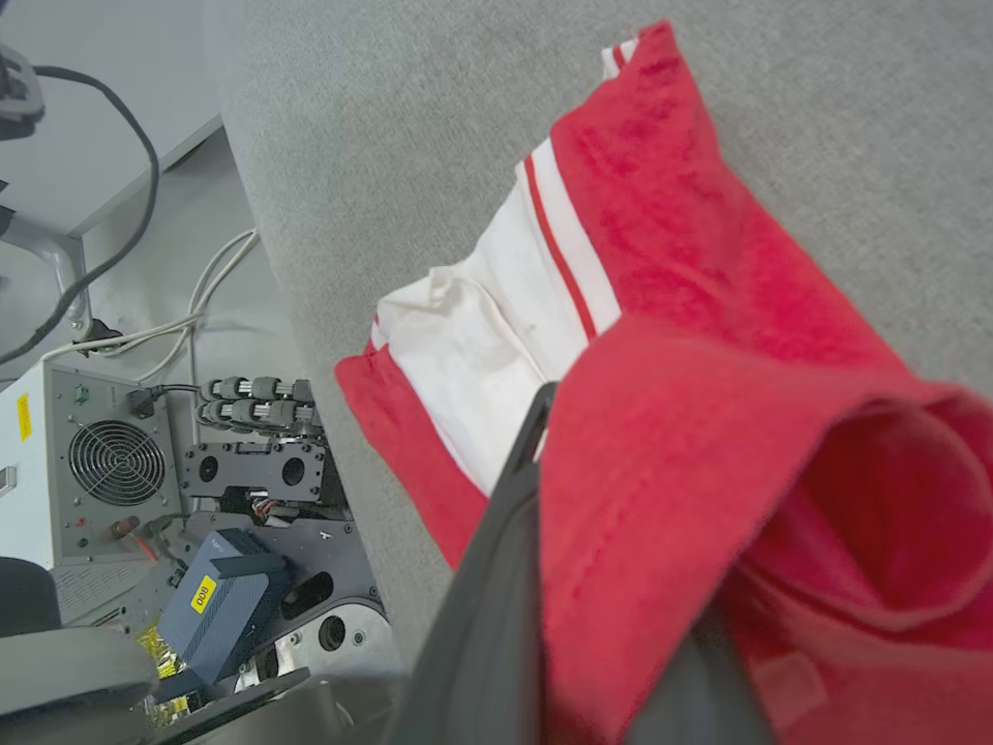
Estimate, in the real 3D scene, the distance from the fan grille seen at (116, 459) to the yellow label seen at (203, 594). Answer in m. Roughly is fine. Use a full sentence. The fan grille seen at (116, 459) and the yellow label seen at (203, 594) sit about 0.31 m from each other.
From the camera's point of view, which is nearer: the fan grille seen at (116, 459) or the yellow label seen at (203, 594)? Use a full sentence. The nearer to the camera, of the fan grille seen at (116, 459) and the yellow label seen at (203, 594), is the yellow label.
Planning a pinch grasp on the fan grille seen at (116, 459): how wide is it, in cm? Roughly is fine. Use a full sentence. A gripper closing on the fan grille seen at (116, 459) needs an opening of about 11 cm.
